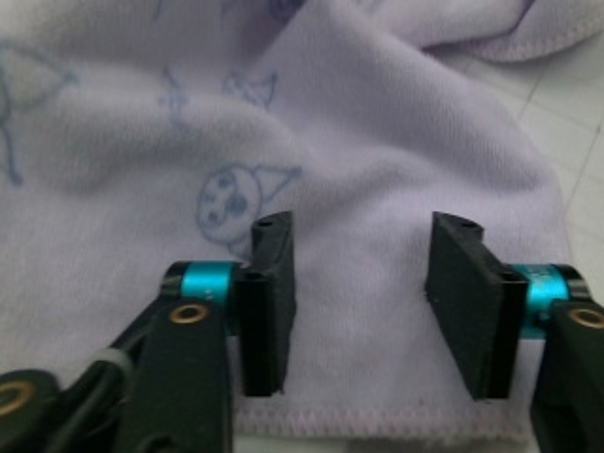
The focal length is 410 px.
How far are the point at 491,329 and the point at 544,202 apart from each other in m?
0.050

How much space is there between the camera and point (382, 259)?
0.104m

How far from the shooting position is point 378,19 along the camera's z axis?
0.154 metres

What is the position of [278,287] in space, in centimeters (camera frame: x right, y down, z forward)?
(-0.4, 1.2, 7.7)

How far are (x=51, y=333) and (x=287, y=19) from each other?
0.120 metres

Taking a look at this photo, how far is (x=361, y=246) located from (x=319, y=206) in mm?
15

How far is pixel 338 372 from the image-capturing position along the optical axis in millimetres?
90

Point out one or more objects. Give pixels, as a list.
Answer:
- stitched hem (376,419)

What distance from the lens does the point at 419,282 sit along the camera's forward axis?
10.2cm

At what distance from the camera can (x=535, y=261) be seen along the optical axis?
0.096m

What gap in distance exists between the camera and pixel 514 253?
0.097 meters

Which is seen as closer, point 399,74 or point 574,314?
point 574,314

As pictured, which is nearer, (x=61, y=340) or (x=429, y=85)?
(x=61, y=340)

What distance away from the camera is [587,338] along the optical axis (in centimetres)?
6.2

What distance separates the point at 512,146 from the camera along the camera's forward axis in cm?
11.3

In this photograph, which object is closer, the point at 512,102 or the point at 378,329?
the point at 378,329

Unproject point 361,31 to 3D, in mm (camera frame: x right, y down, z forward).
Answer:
(19, -61, 126)

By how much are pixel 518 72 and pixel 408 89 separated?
0.059m
